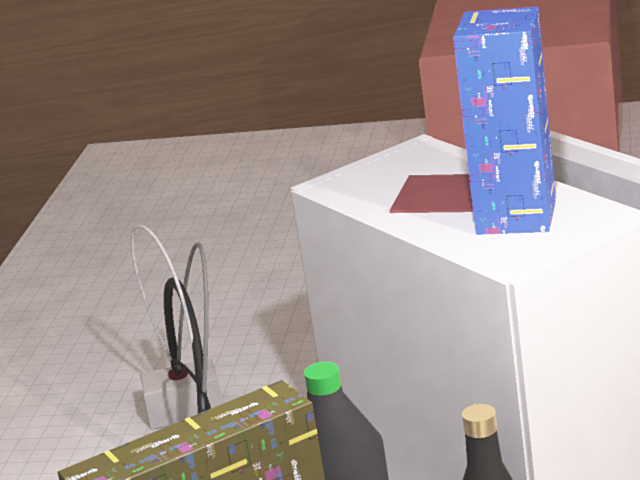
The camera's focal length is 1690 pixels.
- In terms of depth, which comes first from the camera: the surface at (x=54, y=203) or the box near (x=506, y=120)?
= box near (x=506, y=120)
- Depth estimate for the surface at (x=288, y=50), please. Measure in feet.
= 12.8
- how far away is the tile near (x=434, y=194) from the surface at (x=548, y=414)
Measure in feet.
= 0.9
